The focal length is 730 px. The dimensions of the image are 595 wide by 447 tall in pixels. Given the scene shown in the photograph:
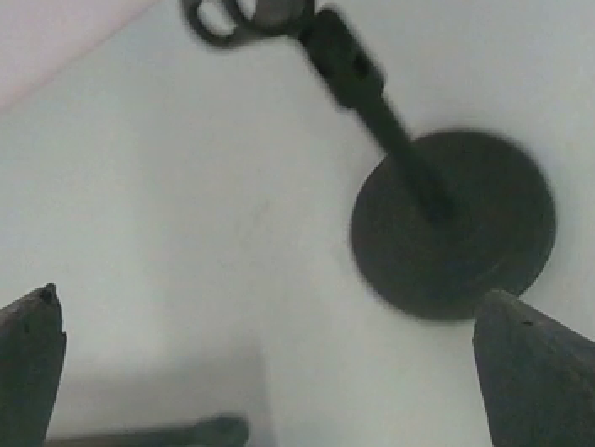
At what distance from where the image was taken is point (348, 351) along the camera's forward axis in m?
0.40

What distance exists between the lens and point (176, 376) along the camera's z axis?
44.3 centimetres

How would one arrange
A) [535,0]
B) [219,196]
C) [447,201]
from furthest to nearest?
[219,196] → [535,0] → [447,201]

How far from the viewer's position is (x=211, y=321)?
1.476 ft

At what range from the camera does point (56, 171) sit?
580 millimetres

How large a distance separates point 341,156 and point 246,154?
73 millimetres

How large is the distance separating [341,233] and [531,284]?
0.380 ft

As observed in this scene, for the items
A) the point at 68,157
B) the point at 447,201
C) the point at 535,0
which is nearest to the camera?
the point at 447,201

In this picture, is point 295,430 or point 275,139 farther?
point 275,139

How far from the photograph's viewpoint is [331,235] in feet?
1.44

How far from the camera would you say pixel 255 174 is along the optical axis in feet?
1.59

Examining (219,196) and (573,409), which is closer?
(573,409)

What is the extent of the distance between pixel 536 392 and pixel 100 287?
426mm

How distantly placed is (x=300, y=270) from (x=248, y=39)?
17.9 centimetres

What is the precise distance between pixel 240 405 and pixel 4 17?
378mm

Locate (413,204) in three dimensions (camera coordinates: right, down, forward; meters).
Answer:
(0.064, -0.010, 0.403)

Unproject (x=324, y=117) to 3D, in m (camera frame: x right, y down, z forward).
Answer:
(0.017, -0.070, 0.482)

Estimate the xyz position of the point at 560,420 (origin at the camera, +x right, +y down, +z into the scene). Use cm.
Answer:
(3.8, 2.9, 10.7)

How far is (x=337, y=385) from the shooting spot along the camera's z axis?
0.40 meters

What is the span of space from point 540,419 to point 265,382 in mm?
313

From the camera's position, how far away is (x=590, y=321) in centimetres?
35.3

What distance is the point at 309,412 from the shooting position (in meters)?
0.40

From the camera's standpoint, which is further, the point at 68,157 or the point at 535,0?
the point at 68,157
